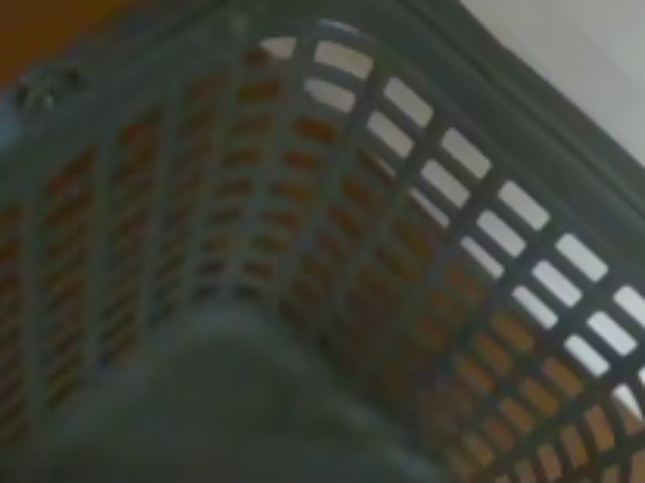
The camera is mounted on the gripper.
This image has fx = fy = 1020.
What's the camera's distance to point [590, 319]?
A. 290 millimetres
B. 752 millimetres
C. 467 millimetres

C.

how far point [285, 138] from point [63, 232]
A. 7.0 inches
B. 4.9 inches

B.

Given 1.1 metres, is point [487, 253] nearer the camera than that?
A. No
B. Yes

B.

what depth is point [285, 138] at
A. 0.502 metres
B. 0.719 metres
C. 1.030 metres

A.

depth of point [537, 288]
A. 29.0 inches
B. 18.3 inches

B.

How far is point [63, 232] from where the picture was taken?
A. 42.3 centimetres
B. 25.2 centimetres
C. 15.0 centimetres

A.

